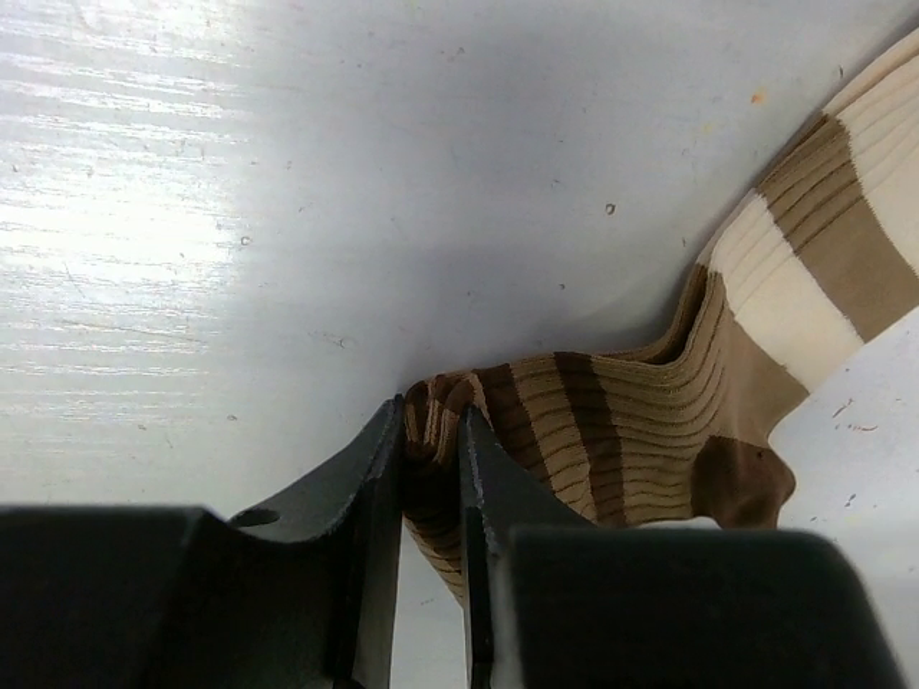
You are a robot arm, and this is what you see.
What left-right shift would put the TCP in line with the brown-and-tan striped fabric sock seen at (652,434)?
It's 64 mm right.
